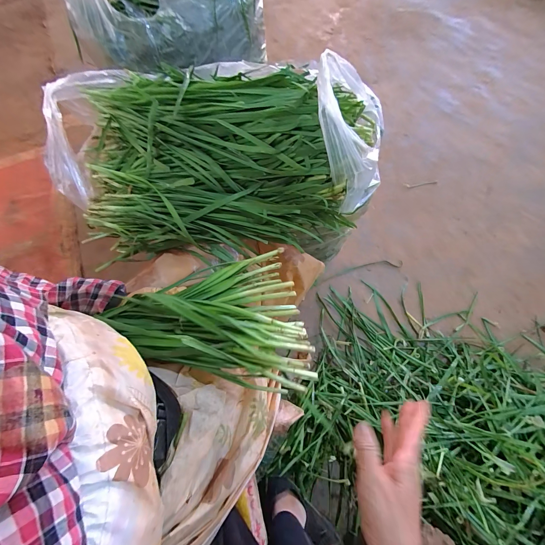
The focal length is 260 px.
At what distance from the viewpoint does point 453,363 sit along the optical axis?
0.712 metres

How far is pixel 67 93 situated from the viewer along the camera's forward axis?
45.0cm

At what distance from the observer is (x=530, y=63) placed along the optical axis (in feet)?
4.305

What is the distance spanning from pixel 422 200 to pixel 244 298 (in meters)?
0.907

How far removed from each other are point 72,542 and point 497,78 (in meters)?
2.021

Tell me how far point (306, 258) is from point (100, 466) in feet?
1.526

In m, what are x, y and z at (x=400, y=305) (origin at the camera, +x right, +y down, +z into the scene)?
(0.397, 0.102, 0.803)

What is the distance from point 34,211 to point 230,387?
1116mm

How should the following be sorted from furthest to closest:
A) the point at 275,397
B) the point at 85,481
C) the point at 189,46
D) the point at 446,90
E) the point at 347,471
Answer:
the point at 446,90
the point at 189,46
the point at 347,471
the point at 275,397
the point at 85,481

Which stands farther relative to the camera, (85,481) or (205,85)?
(205,85)

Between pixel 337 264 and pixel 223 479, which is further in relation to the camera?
pixel 337 264

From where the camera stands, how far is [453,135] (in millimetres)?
1095

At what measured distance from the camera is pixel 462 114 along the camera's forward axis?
3.830 feet

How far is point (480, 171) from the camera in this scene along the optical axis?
40.96 inches

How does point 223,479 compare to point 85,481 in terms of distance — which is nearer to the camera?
point 85,481

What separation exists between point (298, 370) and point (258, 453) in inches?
7.17

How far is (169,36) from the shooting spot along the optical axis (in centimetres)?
66.0

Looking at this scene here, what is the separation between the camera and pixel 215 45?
2.426 ft

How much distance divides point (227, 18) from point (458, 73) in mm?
1260

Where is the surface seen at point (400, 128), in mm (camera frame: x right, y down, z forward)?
(556, -627, 1128)

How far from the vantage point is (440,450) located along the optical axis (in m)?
0.551

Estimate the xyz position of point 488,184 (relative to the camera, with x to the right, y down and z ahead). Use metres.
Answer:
(0.851, -0.349, 1.022)

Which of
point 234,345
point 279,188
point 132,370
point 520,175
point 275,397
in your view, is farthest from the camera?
point 520,175
